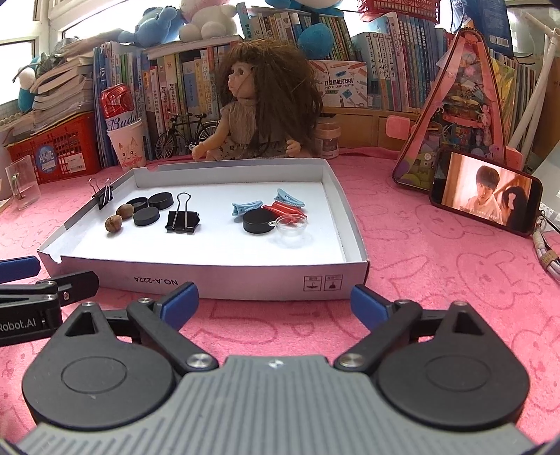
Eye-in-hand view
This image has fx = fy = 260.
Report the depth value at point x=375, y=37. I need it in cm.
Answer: It's about 40.3 centimeters away.
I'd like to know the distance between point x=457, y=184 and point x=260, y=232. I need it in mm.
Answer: Looks like 262 millimeters.
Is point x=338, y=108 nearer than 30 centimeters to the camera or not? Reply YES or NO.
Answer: NO.
